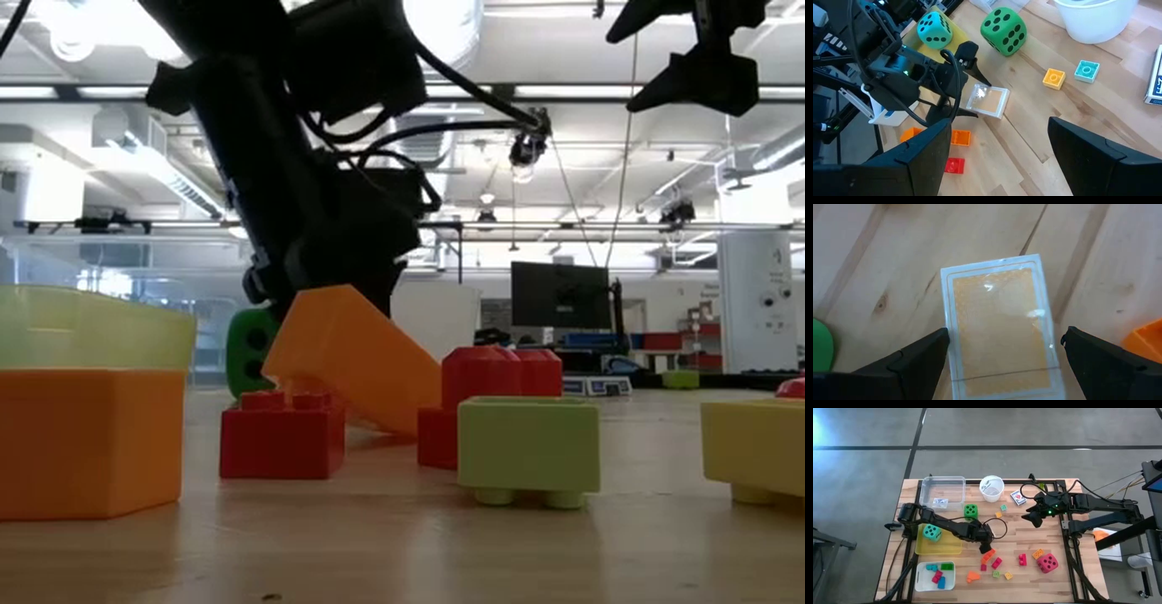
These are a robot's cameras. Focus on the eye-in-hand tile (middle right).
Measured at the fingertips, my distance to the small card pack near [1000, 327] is 0.5 centimetres.
